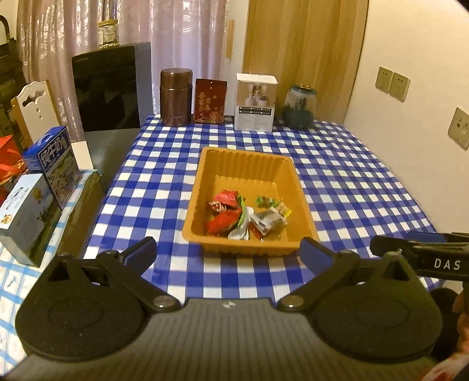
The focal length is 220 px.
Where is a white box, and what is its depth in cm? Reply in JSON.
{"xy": [256, 90], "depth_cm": 65.5}
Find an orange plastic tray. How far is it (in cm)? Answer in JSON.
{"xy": [253, 173], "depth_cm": 52.9}
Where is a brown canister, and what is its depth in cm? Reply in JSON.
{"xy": [175, 80], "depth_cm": 63.8}
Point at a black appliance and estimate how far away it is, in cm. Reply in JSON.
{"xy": [113, 78], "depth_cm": 74.5}
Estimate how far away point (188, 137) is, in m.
0.674
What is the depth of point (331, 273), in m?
0.073
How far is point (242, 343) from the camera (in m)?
0.044
